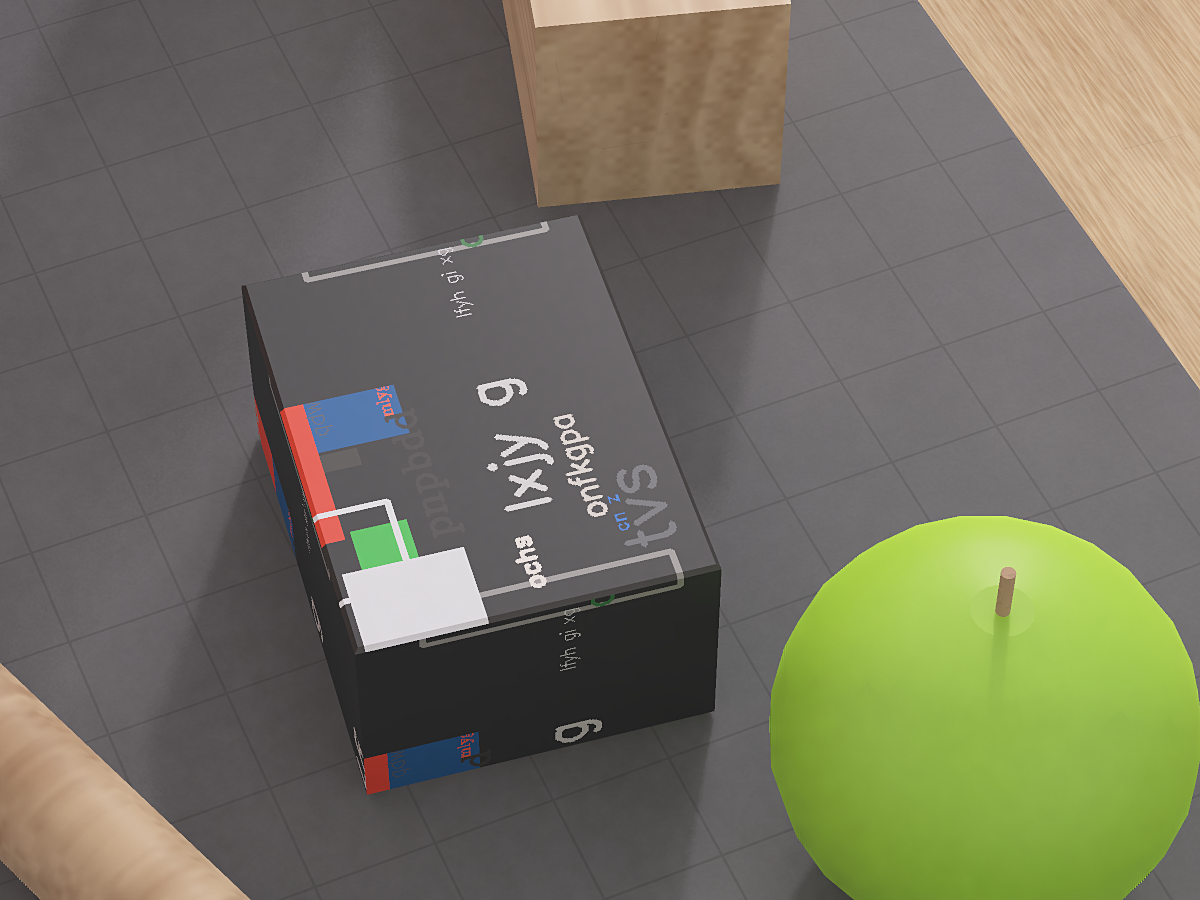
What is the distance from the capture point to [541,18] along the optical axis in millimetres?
679

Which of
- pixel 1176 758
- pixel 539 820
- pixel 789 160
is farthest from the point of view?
pixel 789 160

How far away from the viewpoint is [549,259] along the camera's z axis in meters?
0.65

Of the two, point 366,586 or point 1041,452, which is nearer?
point 366,586

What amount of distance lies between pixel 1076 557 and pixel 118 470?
0.647 ft

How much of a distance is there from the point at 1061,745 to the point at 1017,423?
0.13 metres

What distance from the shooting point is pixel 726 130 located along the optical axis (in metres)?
0.71

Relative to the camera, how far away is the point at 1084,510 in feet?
2.19

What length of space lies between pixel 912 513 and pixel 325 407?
11.9 cm

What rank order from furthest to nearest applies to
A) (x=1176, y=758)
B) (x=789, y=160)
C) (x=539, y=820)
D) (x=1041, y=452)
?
(x=789, y=160)
(x=1041, y=452)
(x=539, y=820)
(x=1176, y=758)

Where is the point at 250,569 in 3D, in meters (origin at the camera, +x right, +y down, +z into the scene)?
(-0.066, 0.023, 0.657)

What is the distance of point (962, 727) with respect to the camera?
0.56 metres

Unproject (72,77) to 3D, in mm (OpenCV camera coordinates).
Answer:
(-113, -80, 741)

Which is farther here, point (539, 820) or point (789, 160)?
point (789, 160)

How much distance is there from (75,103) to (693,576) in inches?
8.23

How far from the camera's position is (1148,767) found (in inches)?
22.24

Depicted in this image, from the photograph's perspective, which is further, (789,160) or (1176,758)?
(789,160)

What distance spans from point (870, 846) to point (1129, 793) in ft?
0.14

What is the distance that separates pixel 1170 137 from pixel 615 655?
1476mm

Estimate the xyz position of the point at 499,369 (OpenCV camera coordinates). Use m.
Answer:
(-0.018, -0.015, 0.630)

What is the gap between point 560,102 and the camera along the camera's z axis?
0.69 metres

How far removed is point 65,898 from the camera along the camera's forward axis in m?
0.59

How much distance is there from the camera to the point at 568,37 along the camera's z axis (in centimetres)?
68.1
